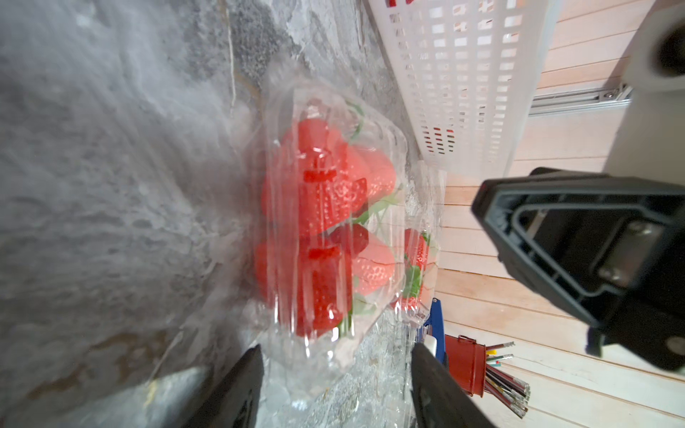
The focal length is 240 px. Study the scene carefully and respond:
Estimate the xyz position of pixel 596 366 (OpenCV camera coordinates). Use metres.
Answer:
(0.580, 0.307, 0.532)

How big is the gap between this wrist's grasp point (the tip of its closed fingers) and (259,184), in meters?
0.072

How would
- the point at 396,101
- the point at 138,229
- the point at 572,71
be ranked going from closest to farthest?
the point at 138,229, the point at 396,101, the point at 572,71

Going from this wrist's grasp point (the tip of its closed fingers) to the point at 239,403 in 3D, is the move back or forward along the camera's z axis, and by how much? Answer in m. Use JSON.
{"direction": "back", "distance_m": 0.023}

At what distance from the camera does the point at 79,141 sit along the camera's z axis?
54 millimetres

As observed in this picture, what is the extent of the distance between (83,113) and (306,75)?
3.60 inches

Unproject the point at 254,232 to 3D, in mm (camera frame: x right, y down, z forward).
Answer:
(-34, 5, 99)

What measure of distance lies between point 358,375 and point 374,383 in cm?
5.0

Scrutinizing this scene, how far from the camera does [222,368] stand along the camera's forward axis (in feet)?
0.296

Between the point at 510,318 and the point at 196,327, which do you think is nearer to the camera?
the point at 196,327

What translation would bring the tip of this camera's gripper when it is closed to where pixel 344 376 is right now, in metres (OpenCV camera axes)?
(0.006, 0.059, 0.083)

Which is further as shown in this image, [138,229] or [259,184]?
[259,184]

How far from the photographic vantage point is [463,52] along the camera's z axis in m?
0.166

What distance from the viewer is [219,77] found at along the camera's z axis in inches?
3.24

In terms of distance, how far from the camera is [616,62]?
0.518m

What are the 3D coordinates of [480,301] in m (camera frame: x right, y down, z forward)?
(0.392, 0.211, 0.654)

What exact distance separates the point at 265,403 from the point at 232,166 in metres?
0.101

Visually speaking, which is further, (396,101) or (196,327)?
(396,101)

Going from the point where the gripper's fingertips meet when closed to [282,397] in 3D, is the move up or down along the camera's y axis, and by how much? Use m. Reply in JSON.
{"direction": "down", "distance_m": 0.034}

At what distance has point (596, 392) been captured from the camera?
20.66 inches

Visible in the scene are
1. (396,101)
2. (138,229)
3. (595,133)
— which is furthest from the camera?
(595,133)

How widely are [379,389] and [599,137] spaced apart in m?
0.783

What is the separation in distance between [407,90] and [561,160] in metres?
0.651

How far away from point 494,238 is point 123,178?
0.133 metres

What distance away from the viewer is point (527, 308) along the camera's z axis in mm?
605

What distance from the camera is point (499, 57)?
15.8 cm

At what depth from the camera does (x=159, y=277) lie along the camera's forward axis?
0.070 metres
